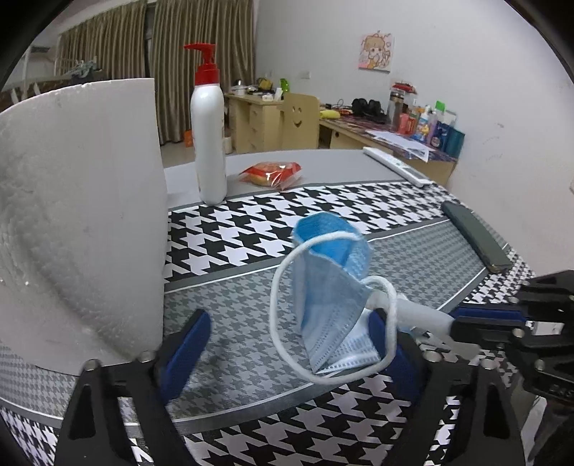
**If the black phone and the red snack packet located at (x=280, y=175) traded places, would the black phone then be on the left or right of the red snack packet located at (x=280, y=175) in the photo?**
Left

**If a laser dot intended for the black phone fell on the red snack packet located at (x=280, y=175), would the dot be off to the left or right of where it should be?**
Left

